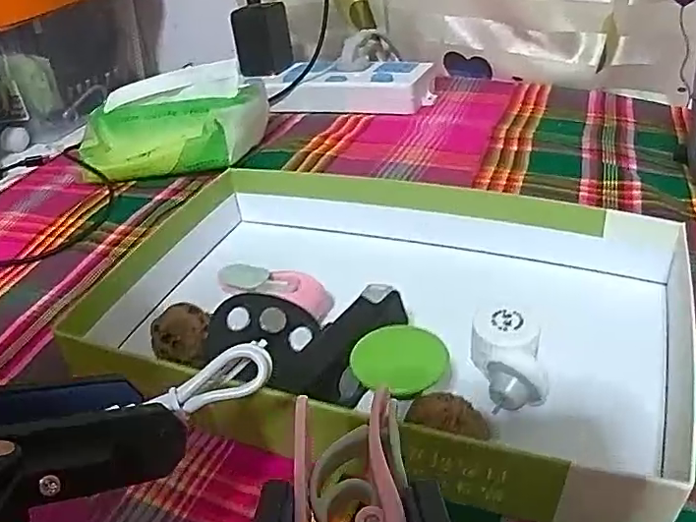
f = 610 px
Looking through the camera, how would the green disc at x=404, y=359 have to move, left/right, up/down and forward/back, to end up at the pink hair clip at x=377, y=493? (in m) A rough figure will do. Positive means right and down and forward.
(-0.01, +0.02, -0.09)
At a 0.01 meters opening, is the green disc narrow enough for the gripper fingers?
No.
